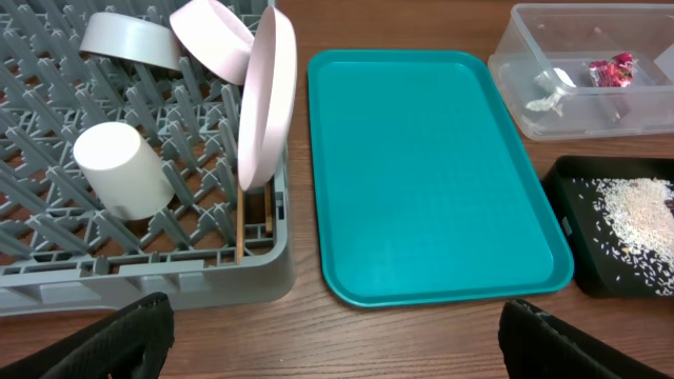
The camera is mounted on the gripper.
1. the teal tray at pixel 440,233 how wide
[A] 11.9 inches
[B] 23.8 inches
[A] 11.9 inches
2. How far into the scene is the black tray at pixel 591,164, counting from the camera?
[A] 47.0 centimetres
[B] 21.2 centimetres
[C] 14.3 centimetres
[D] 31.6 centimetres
[A] 47.0 centimetres
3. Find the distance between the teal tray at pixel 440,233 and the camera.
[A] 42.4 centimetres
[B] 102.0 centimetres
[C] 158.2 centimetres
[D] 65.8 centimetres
[A] 42.4 centimetres
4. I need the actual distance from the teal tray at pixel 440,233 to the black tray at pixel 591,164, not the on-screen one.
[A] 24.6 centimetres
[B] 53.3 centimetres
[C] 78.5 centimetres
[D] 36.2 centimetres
[A] 24.6 centimetres
